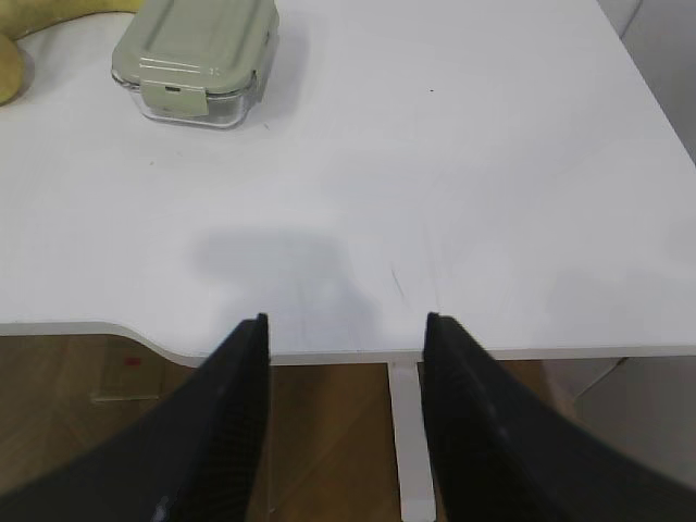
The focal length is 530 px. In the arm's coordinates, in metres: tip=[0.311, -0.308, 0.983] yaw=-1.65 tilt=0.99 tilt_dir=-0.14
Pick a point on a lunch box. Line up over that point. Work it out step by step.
Lunch box: pixel (197, 53)
Where the gripper would land: (309, 484)
Offset right in the image ≈ -0.089 m
Offset up in the image ≈ 0.283 m
Image right, in the arm's axes = (cos(yaw), sin(yaw)) = (cos(-1.65), sin(-1.65)) = (-0.079, -0.997)
Image up, in the arm's axes = (-sin(yaw), cos(yaw)) = (0.997, -0.079)
Move = offset right · image right + offset up · image up = -0.089 · (-0.079, -0.997) + 0.283 · (0.997, -0.079) = (0.289, 0.066) m
New position = tip + move = (0.311, -0.308) + (0.289, 0.066) = (0.600, -0.242) m
Distance to move = √(0.289² + 0.066²) = 0.296 m
Lined up before moving (within 0.02 m)? 0.296 ≥ 0.02, so no
